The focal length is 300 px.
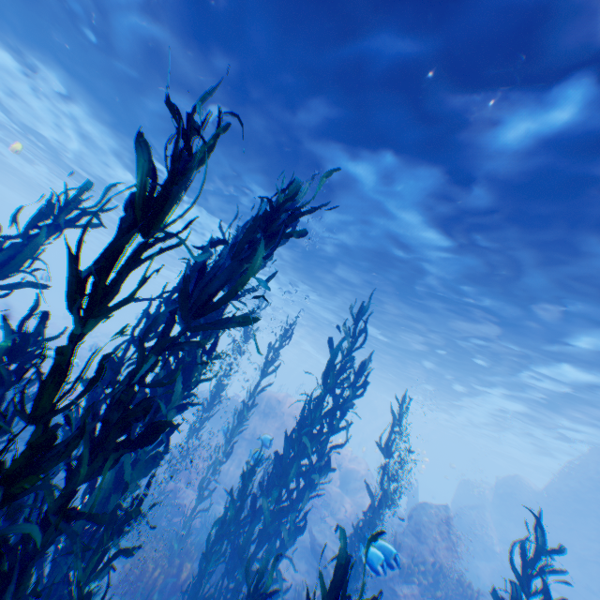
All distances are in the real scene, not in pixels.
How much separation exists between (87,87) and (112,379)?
46.9 ft

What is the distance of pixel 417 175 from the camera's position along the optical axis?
27.2 ft

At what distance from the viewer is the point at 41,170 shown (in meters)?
26.3

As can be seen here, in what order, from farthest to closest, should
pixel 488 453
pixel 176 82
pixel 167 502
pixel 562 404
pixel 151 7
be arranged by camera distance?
pixel 488 453
pixel 562 404
pixel 167 502
pixel 176 82
pixel 151 7

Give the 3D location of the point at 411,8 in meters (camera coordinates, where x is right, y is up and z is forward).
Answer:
(1.94, 5.07, 5.23)

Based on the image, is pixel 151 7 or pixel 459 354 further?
pixel 459 354

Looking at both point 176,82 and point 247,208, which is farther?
point 247,208

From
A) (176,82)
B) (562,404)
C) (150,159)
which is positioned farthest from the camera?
(562,404)

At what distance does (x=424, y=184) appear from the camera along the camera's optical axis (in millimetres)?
8445

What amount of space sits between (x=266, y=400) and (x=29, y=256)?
655 inches

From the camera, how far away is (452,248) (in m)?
10.3

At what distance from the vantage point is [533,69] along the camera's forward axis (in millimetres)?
5188

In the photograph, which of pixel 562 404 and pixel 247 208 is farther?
pixel 562 404

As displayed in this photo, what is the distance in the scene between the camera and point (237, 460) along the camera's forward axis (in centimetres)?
1733

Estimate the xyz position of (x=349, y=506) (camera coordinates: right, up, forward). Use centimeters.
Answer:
(269, -1128, 1638)

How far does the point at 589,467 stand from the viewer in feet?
71.6

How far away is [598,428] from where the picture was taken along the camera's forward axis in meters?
19.3

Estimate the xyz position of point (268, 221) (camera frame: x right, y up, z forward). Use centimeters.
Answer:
(-35, 87, 335)

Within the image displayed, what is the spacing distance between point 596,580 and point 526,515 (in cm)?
489

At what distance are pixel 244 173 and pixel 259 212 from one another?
399 inches

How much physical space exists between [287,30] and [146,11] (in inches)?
163

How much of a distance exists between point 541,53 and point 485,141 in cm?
176

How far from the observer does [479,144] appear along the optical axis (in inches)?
266
